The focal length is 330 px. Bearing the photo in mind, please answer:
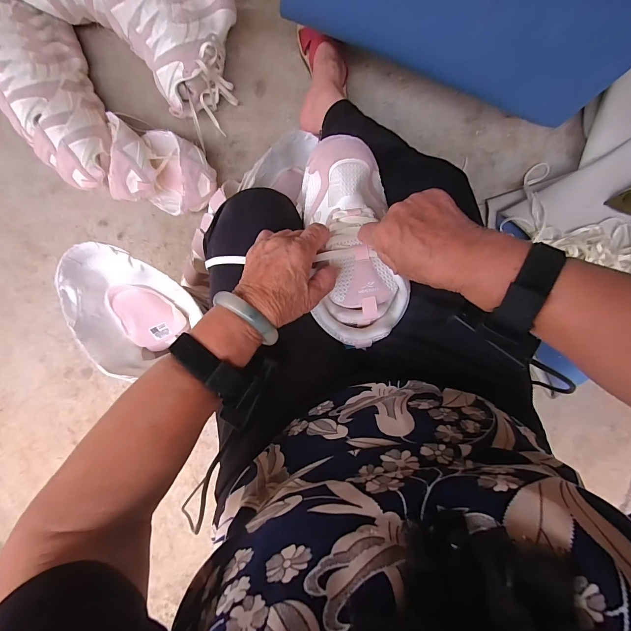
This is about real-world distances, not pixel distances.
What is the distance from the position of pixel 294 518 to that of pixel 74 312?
0.40 m

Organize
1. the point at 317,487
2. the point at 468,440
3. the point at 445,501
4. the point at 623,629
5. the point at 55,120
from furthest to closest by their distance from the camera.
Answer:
the point at 55,120, the point at 468,440, the point at 317,487, the point at 445,501, the point at 623,629

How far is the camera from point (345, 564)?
170 millimetres

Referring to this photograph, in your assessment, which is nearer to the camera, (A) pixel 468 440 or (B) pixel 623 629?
(B) pixel 623 629

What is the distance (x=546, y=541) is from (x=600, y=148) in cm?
81.1

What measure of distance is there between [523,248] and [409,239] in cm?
8.0

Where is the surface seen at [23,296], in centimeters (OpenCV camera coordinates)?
(-70.4, -4.6, 79.7)

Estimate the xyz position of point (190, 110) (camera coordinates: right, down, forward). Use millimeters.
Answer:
(-257, -420, 678)

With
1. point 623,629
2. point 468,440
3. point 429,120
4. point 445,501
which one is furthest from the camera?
point 429,120

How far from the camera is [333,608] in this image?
15.6 cm

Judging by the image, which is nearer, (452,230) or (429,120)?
(452,230)

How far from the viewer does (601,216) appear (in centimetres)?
68.4

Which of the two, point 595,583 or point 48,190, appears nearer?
point 595,583

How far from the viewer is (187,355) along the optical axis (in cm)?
25.5

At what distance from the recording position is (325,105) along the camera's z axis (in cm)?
60.3

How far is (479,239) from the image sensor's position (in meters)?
0.25

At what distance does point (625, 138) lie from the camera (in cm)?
65.9

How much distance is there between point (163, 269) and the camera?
30.16 inches

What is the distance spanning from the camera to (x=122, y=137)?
24.51 inches

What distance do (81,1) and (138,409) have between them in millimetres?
845

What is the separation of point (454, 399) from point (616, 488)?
32.65 inches

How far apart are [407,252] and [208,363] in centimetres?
18.3

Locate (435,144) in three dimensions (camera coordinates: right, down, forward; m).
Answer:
(0.260, -0.371, 0.715)
